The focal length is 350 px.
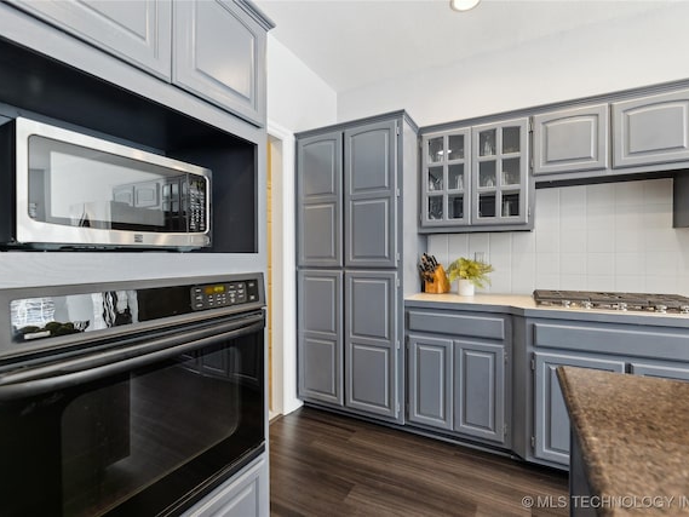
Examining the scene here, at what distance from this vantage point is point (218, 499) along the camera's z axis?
1.06 metres

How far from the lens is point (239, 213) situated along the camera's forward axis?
1300 mm

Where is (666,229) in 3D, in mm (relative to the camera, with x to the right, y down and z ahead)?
(2034, -184, 2118)

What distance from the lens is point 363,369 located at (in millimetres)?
2450

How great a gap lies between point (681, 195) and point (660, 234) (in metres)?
0.26

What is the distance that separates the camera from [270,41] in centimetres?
249

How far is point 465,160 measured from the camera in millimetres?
2407

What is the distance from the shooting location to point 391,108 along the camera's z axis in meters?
3.08

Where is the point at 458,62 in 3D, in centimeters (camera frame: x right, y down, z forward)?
(92, -158, 276)

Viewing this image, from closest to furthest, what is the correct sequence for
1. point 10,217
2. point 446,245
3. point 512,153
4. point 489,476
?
point 10,217 → point 489,476 → point 512,153 → point 446,245

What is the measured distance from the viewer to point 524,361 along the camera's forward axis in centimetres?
194

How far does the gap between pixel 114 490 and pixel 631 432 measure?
3.53 feet

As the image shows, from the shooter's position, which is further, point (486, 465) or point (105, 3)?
point (486, 465)

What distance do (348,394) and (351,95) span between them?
103 inches

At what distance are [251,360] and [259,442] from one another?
0.30m

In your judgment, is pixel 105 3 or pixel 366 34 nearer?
pixel 105 3

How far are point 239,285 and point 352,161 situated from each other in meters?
1.58

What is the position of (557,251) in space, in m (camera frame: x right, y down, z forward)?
(1.52, -0.05, 2.42)

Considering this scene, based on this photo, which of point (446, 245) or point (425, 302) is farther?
point (446, 245)

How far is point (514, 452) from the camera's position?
2.01 m

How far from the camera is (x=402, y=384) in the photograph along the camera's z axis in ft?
7.68

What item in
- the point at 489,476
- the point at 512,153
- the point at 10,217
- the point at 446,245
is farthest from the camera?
the point at 446,245

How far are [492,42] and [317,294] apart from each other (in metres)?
2.28
